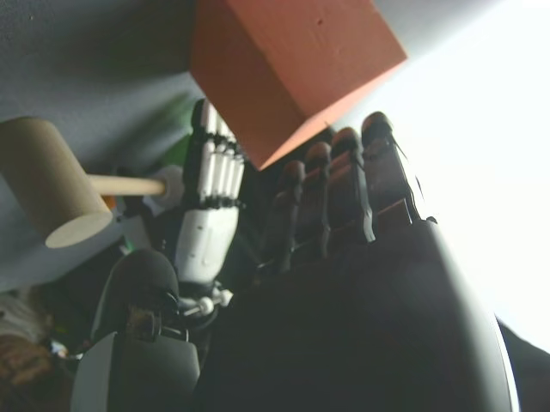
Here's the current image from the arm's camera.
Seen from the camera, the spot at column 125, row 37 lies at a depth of 0.166m.
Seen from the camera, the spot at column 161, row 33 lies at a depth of 0.183m.
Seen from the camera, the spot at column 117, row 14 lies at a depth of 0.148m.
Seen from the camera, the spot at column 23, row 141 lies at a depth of 0.162m.
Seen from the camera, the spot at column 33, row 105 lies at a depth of 0.163m.
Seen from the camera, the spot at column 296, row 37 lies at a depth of 0.169m.
